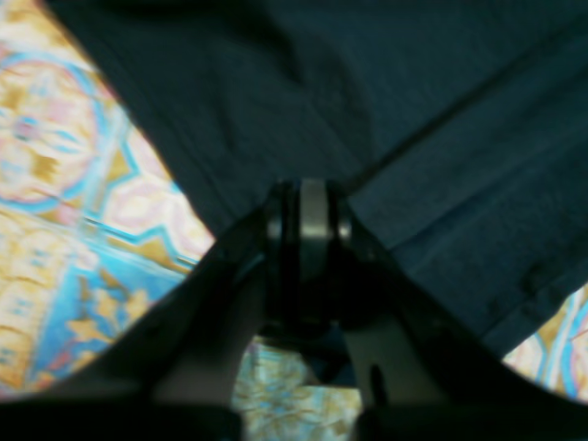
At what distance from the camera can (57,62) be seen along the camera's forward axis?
0.189m

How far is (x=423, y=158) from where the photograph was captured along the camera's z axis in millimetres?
173

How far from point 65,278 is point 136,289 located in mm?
41

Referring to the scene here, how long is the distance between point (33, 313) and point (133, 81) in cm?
14.0

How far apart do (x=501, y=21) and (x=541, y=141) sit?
0.224 ft

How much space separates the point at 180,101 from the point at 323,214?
5.10 inches

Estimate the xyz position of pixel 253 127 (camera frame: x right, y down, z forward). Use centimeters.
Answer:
(-2.2, -5.0, 18.1)

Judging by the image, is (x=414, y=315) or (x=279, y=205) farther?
(x=279, y=205)

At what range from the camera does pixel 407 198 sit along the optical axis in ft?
0.566

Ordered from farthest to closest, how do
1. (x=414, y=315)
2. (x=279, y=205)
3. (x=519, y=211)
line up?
(x=519, y=211) → (x=279, y=205) → (x=414, y=315)

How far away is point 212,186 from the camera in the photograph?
7.13 inches

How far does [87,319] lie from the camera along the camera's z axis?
0.185 metres

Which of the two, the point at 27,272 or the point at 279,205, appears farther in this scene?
the point at 27,272

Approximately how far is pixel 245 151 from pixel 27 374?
17.3 cm

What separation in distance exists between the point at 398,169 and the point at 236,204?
0.288 feet

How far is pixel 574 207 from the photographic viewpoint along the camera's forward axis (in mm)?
166

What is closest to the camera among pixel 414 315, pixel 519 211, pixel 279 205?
pixel 414 315

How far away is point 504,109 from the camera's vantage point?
0.172m

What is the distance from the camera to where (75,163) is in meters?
0.187

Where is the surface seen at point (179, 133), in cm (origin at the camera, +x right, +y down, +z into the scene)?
(-6.2, -4.7, 18.4)

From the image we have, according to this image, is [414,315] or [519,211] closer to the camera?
[414,315]

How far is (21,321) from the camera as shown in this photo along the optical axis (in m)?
0.187

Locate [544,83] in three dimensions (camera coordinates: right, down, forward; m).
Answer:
(0.133, -0.073, 0.171)
